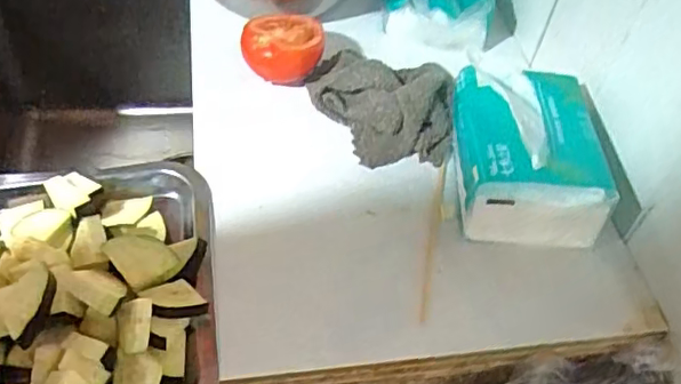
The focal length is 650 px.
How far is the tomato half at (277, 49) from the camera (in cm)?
54.4
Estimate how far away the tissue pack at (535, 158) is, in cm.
46.2
